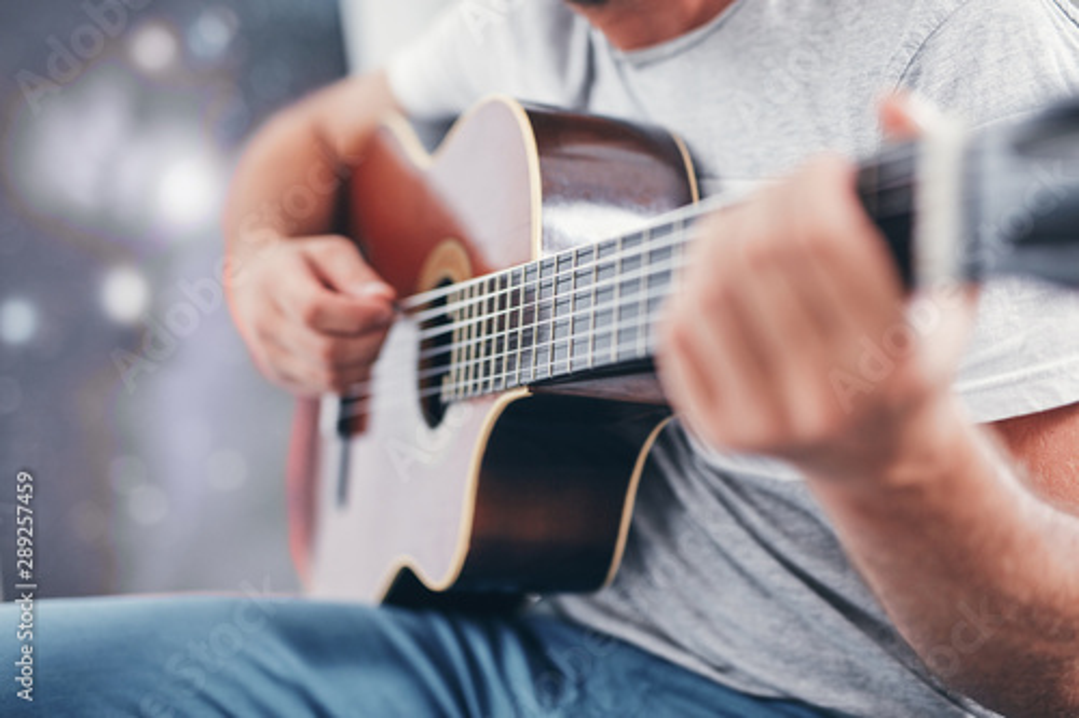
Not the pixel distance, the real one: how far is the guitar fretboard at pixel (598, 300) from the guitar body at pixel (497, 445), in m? Around 0.217 m.
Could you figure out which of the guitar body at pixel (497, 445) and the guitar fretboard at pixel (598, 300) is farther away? The guitar body.
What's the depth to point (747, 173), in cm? Around 98.2 cm.
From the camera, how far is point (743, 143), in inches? Around 38.8 in.
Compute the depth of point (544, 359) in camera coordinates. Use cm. Around 90.0 cm.
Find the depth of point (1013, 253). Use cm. Around 63.1 cm.
